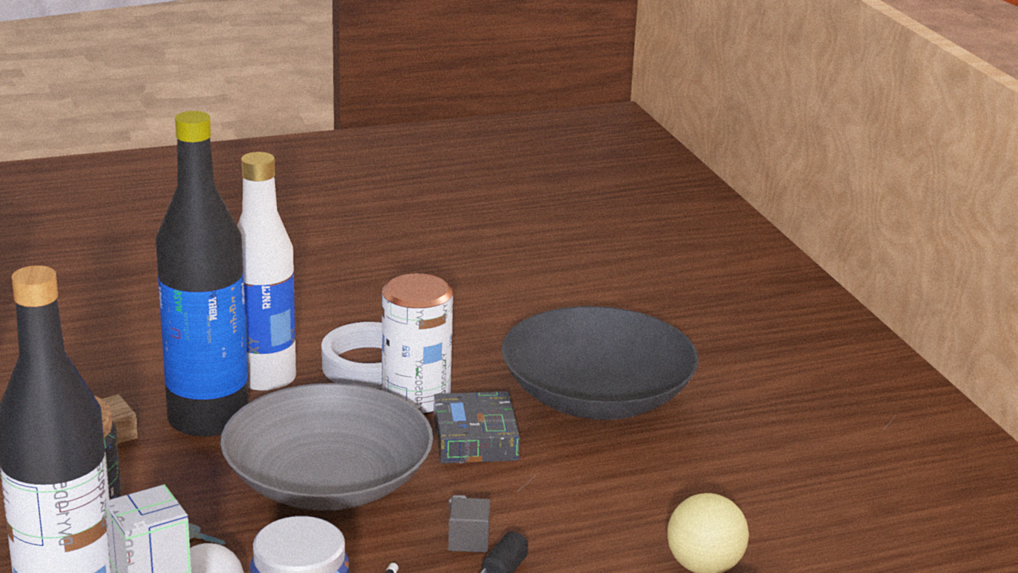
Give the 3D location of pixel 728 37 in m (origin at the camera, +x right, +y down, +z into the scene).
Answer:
(0.269, -0.306, 2.082)

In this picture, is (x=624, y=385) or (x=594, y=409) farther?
(x=624, y=385)

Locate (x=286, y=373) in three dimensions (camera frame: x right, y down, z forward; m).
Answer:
(-0.217, 0.085, 1.650)

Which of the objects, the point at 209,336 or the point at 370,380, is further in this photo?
the point at 370,380

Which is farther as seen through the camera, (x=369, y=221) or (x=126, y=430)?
(x=369, y=221)

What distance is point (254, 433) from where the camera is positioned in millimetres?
1531

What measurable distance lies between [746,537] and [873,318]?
1.668ft

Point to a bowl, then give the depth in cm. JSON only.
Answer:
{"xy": [599, 361], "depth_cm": 170.7}

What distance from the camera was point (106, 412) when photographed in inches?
54.20

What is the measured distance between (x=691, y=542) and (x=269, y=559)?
0.36 metres

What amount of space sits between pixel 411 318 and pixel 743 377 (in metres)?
0.36

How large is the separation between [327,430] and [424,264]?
0.38 m

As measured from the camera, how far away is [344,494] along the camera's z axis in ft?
4.64

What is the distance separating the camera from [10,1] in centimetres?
443.2

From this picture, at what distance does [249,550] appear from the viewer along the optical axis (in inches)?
55.73

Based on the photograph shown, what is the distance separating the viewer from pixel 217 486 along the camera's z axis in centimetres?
149.6

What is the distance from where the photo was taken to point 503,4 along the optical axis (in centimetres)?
268.9

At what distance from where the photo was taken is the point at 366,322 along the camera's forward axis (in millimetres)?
1725
